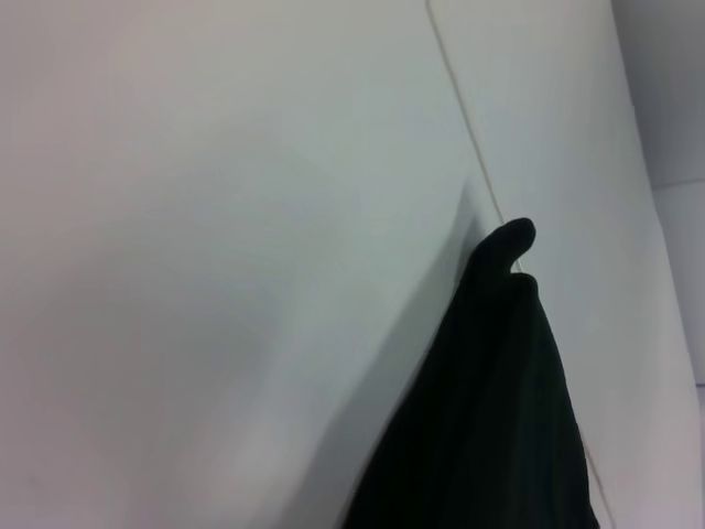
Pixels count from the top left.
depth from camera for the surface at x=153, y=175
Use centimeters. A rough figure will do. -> 15 cm.
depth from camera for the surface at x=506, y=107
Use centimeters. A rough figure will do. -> 39 cm.
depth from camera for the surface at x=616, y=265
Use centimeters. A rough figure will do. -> 63 cm.
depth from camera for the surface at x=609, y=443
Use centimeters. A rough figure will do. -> 52 cm.
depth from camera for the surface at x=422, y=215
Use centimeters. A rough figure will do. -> 28 cm.
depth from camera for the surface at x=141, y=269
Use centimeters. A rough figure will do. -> 15 cm.
